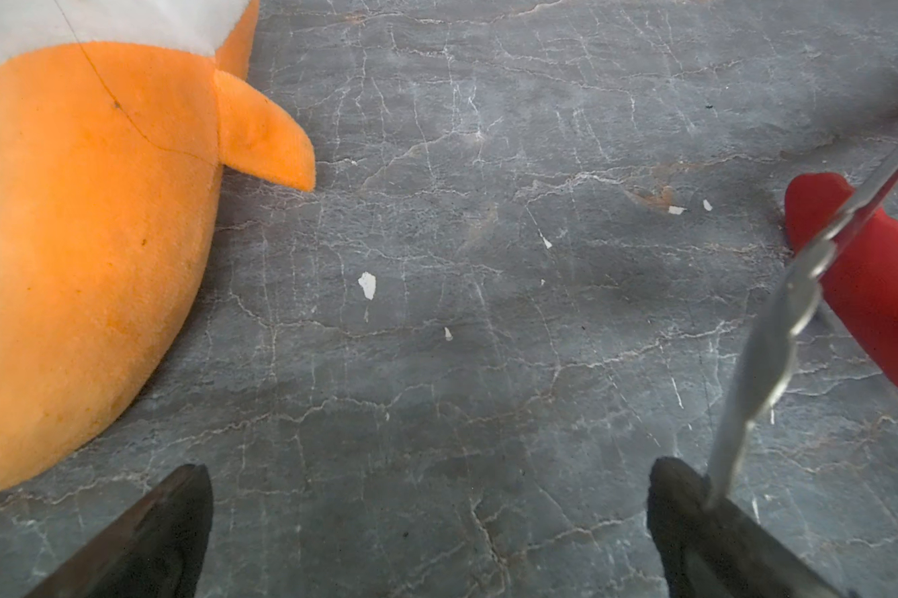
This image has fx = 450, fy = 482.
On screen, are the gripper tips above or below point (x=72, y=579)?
Above.
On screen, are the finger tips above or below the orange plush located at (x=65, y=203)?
Below.
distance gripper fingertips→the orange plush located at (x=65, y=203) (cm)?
11.5 cm.
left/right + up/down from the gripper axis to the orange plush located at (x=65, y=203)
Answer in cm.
Left: 9.6 cm; up: 4.2 cm.
